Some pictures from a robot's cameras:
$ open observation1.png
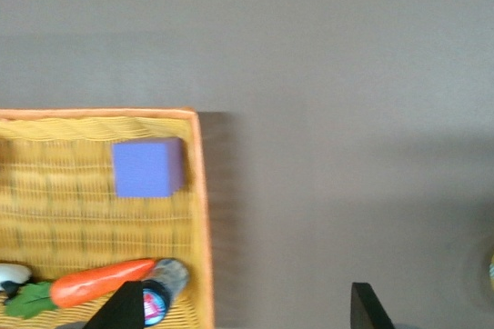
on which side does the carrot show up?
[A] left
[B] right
[A]
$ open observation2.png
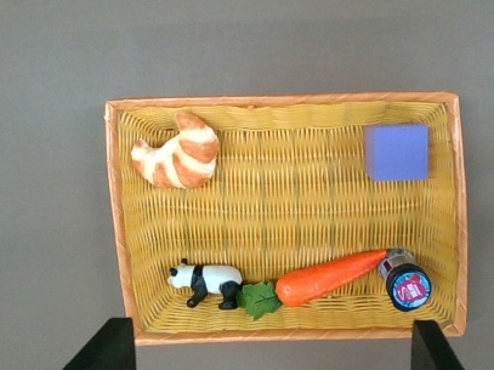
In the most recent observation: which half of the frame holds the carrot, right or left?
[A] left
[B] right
[B]
